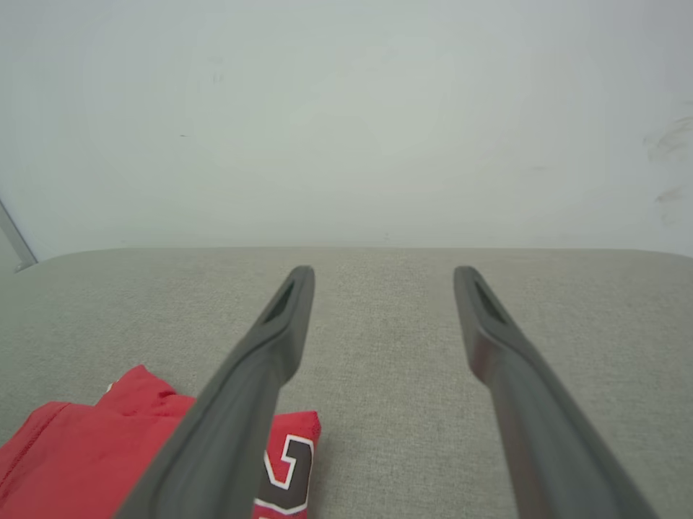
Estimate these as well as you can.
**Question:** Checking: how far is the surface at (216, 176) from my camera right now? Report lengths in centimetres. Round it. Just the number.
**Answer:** 74

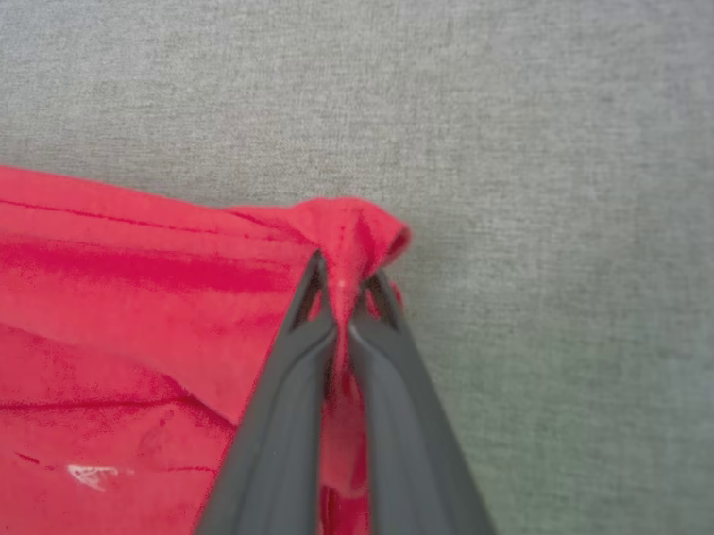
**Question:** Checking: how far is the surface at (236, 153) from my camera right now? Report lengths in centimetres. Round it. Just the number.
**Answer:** 16

